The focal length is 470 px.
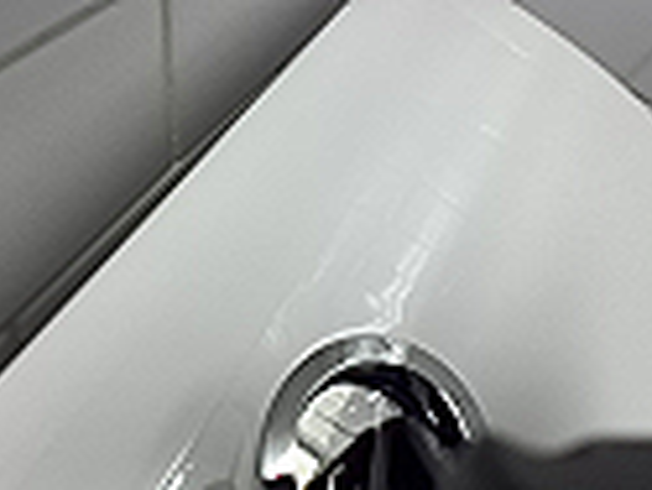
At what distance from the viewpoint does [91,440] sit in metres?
0.111

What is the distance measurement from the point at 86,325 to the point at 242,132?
83 mm

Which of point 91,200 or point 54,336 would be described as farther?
point 91,200

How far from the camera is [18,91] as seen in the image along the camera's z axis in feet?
0.341

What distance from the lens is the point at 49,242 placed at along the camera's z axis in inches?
5.61

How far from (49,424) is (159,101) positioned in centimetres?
10.3

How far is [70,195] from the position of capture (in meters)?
0.140

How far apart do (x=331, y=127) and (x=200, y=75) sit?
0.052 meters

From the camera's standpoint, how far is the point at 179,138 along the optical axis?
0.602 feet

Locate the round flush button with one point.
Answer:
(357, 409)

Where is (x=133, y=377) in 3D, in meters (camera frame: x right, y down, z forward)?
(-0.050, 0.034, 0.120)

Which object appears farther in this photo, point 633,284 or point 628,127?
point 628,127

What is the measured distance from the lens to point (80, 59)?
0.379ft

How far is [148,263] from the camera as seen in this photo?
0.136 m

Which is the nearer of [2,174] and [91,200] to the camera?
[2,174]

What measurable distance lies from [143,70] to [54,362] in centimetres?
8.6

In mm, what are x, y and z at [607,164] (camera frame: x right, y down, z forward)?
(121, -35, 200)

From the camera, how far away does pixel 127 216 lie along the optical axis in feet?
0.576
